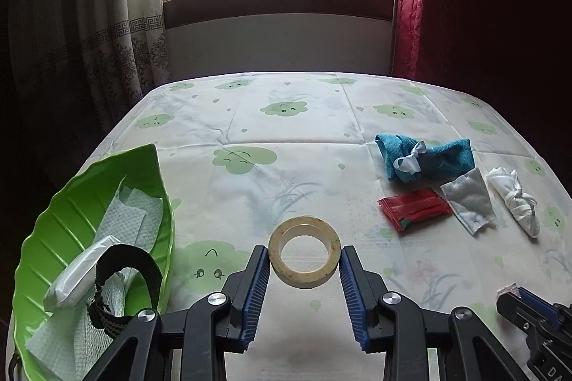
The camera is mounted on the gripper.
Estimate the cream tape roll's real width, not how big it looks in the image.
approx. 3.5 cm
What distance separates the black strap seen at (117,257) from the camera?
approx. 12.4 cm
